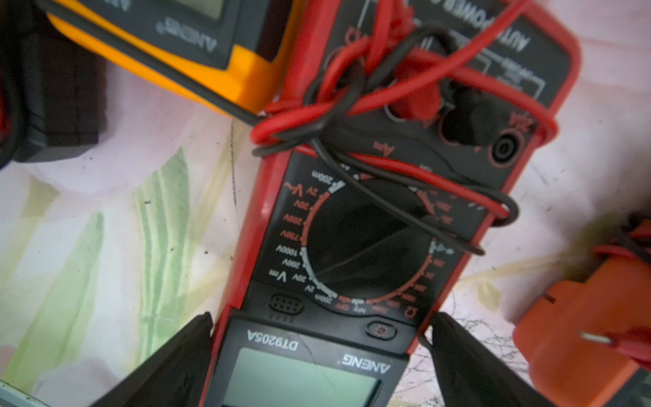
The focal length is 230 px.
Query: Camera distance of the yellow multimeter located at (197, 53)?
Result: 6.4 cm
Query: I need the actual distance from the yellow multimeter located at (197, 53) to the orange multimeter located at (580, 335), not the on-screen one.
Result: 18.2 cm
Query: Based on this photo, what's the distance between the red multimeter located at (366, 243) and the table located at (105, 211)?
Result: 12.9 cm
